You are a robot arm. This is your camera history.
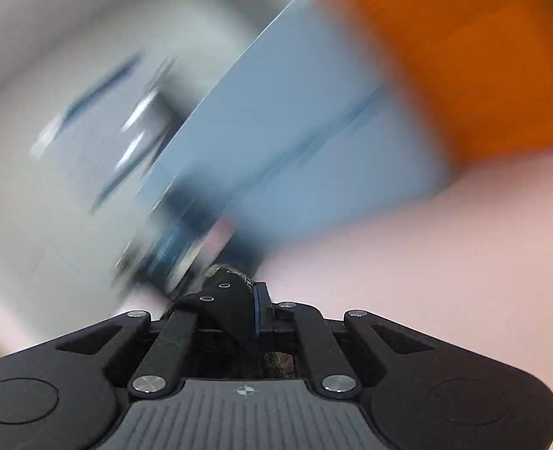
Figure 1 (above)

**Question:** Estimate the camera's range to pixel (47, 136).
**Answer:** Estimated at 209 centimeters.

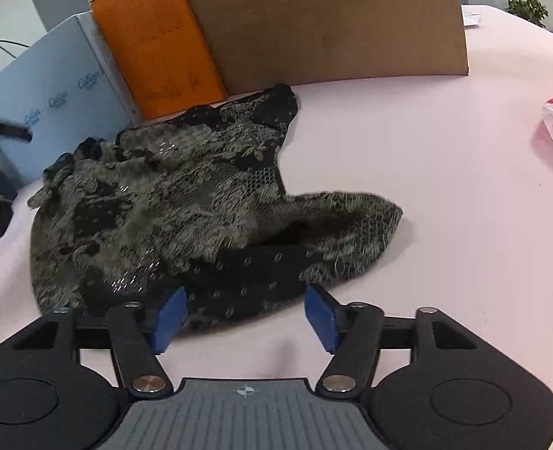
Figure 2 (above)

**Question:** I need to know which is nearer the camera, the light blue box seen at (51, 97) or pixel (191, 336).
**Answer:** The nearer one is pixel (191, 336).

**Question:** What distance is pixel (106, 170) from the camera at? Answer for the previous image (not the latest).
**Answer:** Somewhere near 230 centimeters.

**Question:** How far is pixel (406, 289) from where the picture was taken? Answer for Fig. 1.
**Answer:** The depth is 28 centimeters.

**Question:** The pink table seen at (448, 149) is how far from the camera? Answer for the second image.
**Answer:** Approximately 23 centimeters.

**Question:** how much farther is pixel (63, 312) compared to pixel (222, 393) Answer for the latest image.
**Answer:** Approximately 2 centimeters.

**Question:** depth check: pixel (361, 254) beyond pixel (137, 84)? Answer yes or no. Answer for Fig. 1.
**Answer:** No.

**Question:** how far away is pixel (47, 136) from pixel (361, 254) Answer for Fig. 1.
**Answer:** Somewhere around 271 centimeters.

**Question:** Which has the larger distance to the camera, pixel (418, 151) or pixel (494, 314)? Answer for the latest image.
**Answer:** Pixel (418, 151) is deeper.

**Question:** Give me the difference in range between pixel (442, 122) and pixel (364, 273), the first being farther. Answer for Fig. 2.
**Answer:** Approximately 8 centimeters.

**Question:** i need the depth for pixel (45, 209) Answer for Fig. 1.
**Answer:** Approximately 202 centimeters.

